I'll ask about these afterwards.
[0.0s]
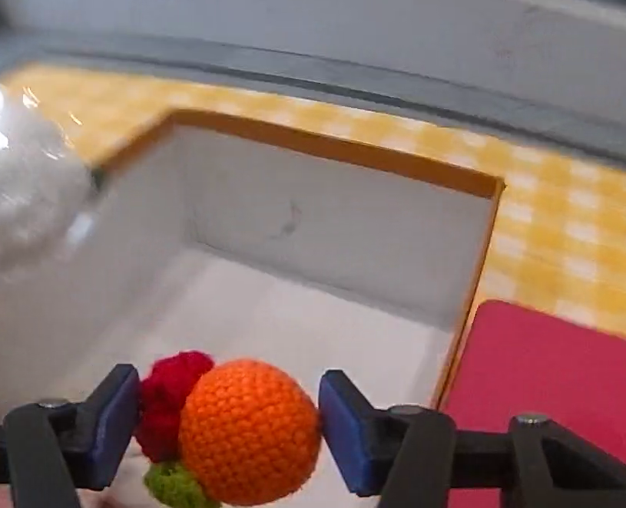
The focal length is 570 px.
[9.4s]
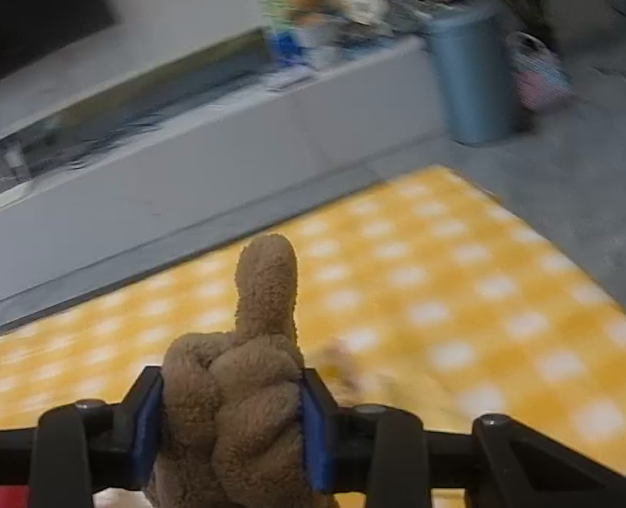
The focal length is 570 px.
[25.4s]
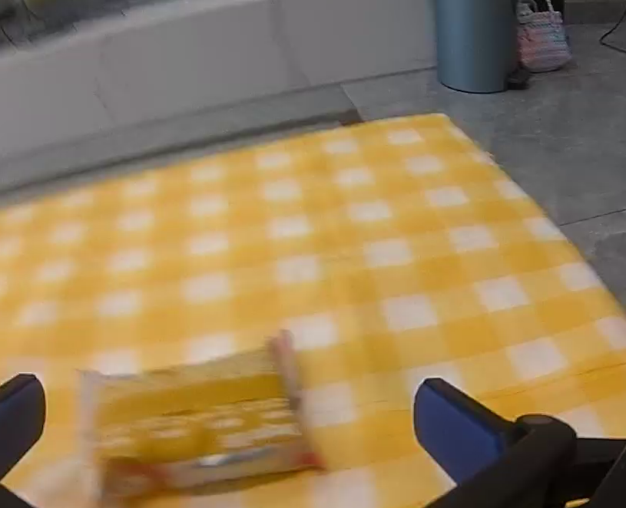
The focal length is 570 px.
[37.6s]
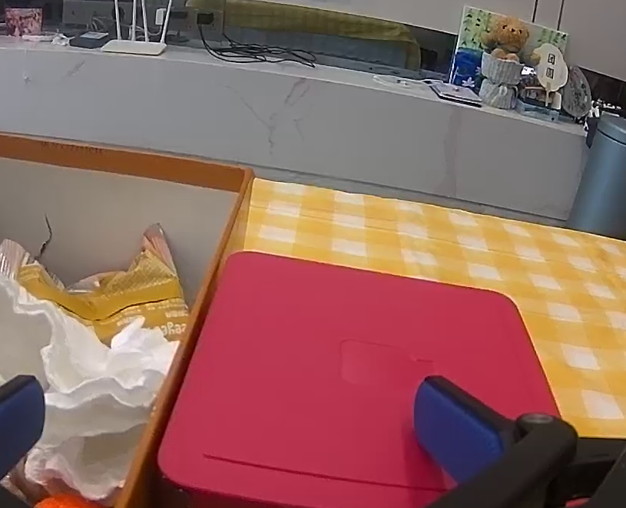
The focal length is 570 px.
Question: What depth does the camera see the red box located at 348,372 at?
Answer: 6.4 inches, roughly.

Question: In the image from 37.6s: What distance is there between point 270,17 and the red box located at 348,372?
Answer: I'd say 69.2 inches.

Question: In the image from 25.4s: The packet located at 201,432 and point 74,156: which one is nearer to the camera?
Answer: That's the packet located at 201,432.

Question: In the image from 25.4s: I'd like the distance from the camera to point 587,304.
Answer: Looks like 12.4 inches.

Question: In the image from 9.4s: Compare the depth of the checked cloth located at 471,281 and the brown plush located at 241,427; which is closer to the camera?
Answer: The brown plush, it seems.

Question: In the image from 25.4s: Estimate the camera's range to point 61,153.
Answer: About 58.7 inches from the camera.

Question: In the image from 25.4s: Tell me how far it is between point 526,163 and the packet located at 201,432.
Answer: That's roughly 43.0 inches.

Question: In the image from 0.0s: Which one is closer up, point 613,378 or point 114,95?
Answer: Should be point 613,378.

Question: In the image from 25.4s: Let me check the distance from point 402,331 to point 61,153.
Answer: About 56.4 inches apart.

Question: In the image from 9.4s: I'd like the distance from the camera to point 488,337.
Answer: Approximately 15.5 inches.

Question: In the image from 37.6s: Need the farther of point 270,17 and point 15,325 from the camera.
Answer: It would be point 270,17.

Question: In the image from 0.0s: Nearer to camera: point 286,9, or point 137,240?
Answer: Point 137,240 is nearer the lens.

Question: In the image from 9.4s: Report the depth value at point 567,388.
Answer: Maybe 12.9 inches.

